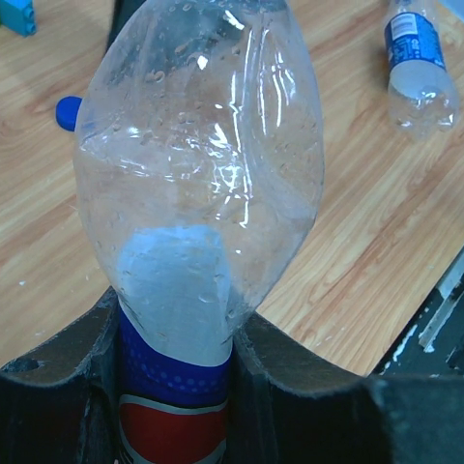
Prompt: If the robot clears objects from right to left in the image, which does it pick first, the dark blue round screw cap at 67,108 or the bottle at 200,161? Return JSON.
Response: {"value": "the bottle"}

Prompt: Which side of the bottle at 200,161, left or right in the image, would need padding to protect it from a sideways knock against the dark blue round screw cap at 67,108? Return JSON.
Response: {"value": "left"}

